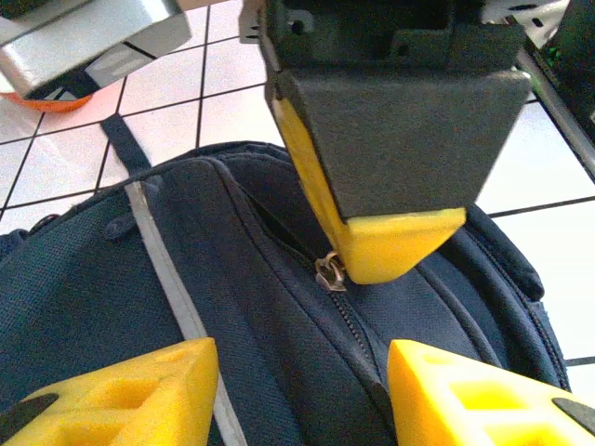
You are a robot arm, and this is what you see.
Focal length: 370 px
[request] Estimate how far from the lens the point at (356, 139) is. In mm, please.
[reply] 82 mm or so.
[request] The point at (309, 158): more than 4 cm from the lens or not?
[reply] yes
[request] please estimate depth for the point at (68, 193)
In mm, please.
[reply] The depth is 352 mm.
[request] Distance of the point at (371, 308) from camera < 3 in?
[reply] no
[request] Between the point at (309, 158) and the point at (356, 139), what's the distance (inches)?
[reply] Roughly 0.7 in.
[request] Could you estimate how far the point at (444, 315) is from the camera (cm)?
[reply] Looks like 13.4 cm.
